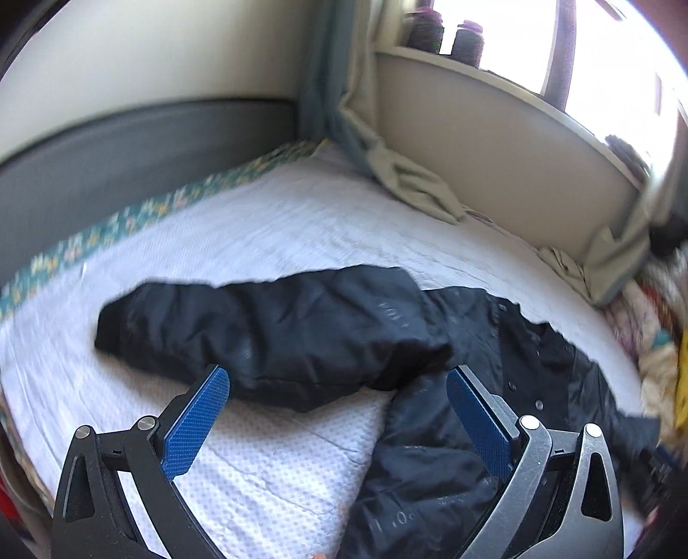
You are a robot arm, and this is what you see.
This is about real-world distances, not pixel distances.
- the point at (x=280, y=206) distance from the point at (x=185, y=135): 330 millimetres.
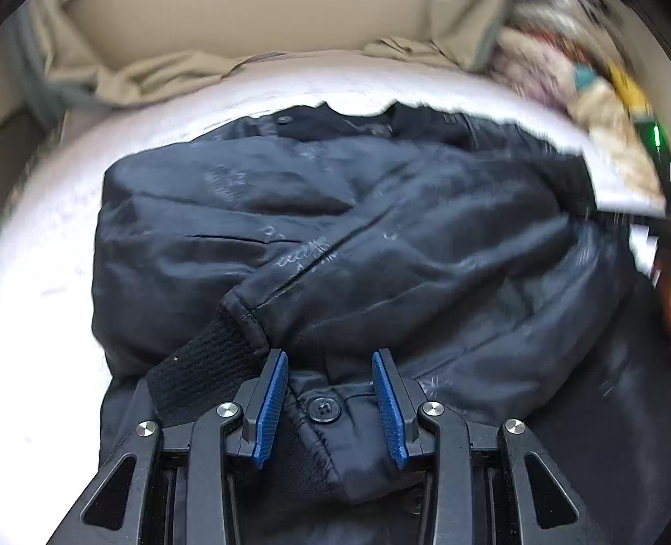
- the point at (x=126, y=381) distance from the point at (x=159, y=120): 480 millimetres.
